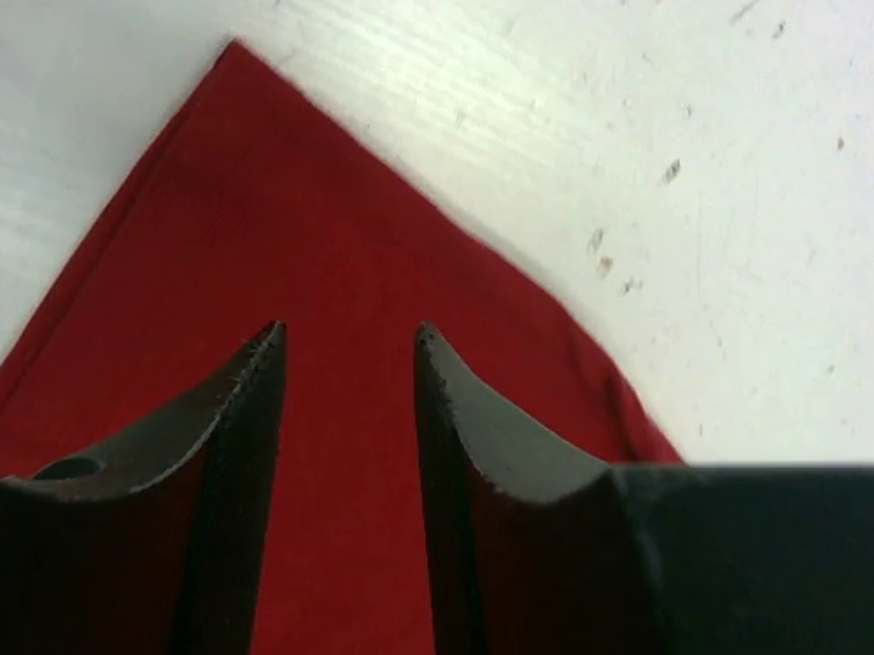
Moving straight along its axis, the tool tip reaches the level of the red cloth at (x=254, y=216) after five centimetres.
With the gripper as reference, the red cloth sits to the left.
